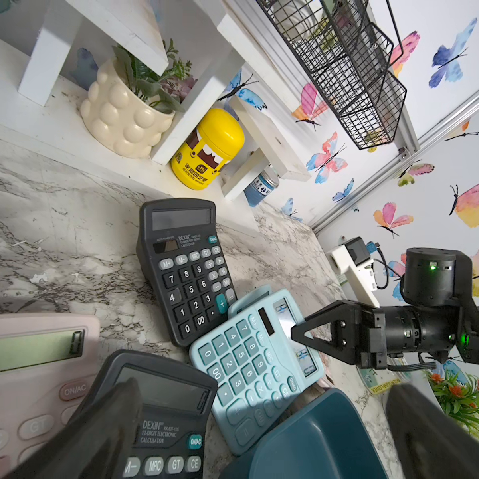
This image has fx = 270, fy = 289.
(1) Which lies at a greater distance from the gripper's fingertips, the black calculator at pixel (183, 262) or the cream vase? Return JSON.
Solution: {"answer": "cream vase"}
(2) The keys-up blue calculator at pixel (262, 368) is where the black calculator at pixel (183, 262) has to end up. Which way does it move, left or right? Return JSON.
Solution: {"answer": "right"}
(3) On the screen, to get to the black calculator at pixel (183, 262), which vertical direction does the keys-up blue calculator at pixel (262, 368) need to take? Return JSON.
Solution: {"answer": "up"}
